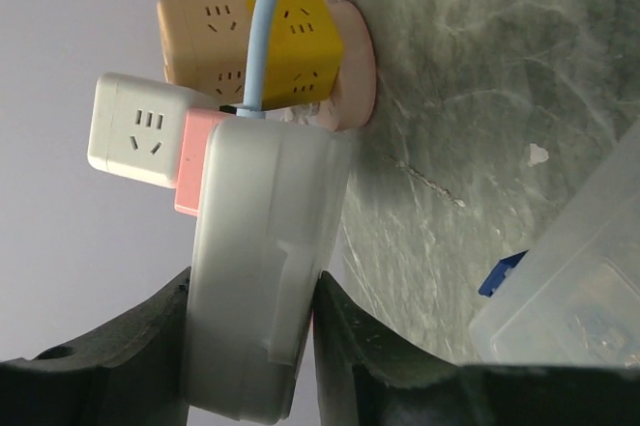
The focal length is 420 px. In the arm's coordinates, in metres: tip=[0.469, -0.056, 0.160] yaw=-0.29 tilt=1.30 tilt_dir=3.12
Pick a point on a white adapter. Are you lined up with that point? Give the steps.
White adapter: at (142, 107)
Spot straight below the gripper: (594, 190)
Gap right in the image: about -0.110 m
Gap up in the image: about -0.026 m (as if seen from straight overhead; perspective puts the point's pixel above the landing spot)
Image right, in the arm's axes = (cos(yaw), sin(yaw)) = (cos(-0.29), sin(-0.29)) = (0.958, -0.286)
Image up, in the arm's axes = (-sin(yaw), cos(yaw)) = (0.286, 0.958)
Move = gap right * image right + gap up * image up = -0.110 * (0.958, -0.286) + (-0.026) * (0.286, 0.958) = (-0.113, 0.007) m
Target = tip + move = (0.469, -0.056) + (-0.113, 0.007) = (0.356, -0.049) m
Distance to move = sqrt((-0.113)^2 + 0.007^2) = 0.113 m
Lined up (within 0.02 m)? 0.113 >= 0.02, so no
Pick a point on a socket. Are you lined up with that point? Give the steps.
Socket: at (204, 22)
Spot straight below the gripper: (594, 190)
Gap right in the image: about -0.187 m
Gap up in the image: about -0.044 m (as if seen from straight overhead; perspective puts the point's pixel above the landing spot)
Image right, in the arm's axes = (cos(yaw), sin(yaw)) = (cos(-0.29), sin(-0.29)) = (0.958, -0.286)
Image up, in the arm's axes = (-sin(yaw), cos(yaw)) = (0.286, 0.958)
Move = gap right * image right + gap up * image up = -0.187 * (0.958, -0.286) + (-0.044) * (0.286, 0.958) = (-0.192, 0.011) m
Target = tip + move = (0.469, -0.056) + (-0.192, 0.011) = (0.277, -0.045) m
Distance to move = sqrt((-0.192)^2 + 0.011^2) = 0.192 m
Lined up (within 0.02 m)? 0.192 >= 0.02, so no
